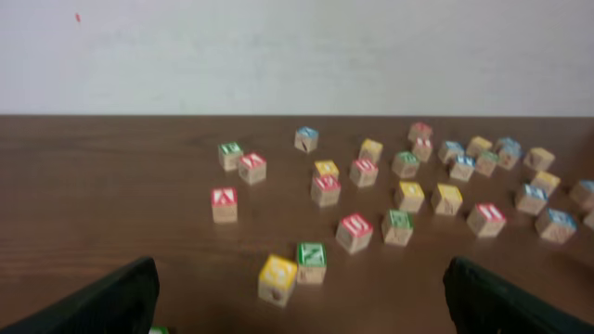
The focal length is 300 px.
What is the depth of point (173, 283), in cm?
30.6
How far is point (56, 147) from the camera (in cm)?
46.6
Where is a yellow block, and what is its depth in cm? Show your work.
Pixel: (279, 270)
Opposite edges: (263, 266), (294, 278)
Apparent span = sqrt((294 - 263)^2 + (278 - 266)^2) = 33 px
True span ≈ 3.3 cm
Distance from the camera = focal length * true span / apparent span = 300 * 3.3 / 33 = 30.0 cm
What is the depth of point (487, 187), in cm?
50.3
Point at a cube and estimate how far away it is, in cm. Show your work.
Pixel: (555, 225)
Opposite edges: (551, 240), (560, 211)
Apparent span = sqrt((560 - 551)^2 + (240 - 211)^2) = 30 px
True span ≈ 4.3 cm
Distance from the camera = focal length * true span / apparent span = 300 * 4.3 / 30 = 43.0 cm
